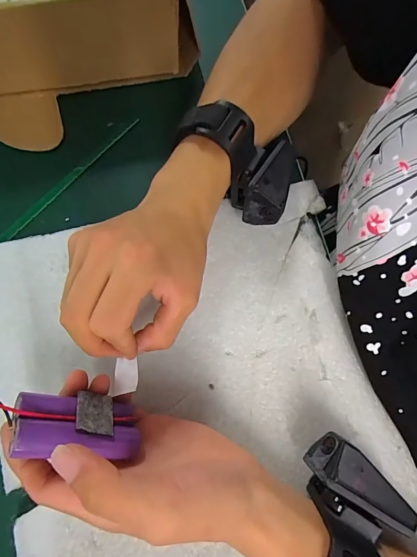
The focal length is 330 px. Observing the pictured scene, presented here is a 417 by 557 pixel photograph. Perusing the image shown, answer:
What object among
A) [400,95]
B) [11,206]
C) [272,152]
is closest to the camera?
[400,95]

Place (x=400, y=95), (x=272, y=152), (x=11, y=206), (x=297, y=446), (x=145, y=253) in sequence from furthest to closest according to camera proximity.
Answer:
(x=11, y=206) > (x=272, y=152) > (x=297, y=446) > (x=400, y=95) > (x=145, y=253)

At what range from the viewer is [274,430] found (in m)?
0.230

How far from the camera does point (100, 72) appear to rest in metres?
0.303

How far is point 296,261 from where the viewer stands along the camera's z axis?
27.1 centimetres

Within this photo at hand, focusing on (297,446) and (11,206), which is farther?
(11,206)

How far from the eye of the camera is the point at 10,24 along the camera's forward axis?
248 mm

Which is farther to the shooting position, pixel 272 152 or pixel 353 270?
pixel 272 152

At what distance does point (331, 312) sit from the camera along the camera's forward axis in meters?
0.257

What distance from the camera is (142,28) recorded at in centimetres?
27.5

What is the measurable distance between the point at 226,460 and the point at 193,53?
0.325m

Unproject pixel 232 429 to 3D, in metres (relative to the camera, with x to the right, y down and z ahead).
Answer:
(0.017, 0.110, 0.229)

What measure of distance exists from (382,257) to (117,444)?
0.199 metres

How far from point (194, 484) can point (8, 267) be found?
8.20 inches

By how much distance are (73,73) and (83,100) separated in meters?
0.020

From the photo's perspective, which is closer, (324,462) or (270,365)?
(324,462)

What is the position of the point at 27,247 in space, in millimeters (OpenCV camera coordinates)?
(-140, -22, 256)

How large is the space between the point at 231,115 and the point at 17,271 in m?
0.194

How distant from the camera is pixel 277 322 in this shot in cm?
25.5

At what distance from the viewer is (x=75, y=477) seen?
130 mm

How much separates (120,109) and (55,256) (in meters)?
0.148

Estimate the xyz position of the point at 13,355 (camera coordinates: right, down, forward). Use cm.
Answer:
(-14.1, 5.7, 23.2)

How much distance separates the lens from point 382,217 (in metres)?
0.211
